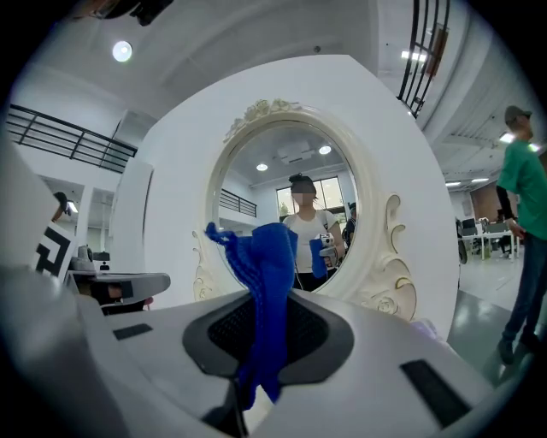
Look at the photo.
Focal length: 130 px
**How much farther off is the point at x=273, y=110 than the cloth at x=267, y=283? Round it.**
Around 0.27 m, I think.

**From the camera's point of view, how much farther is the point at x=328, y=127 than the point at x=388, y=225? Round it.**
That's about 0.07 m.

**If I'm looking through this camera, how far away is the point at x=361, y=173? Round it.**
Estimated at 0.24 m.

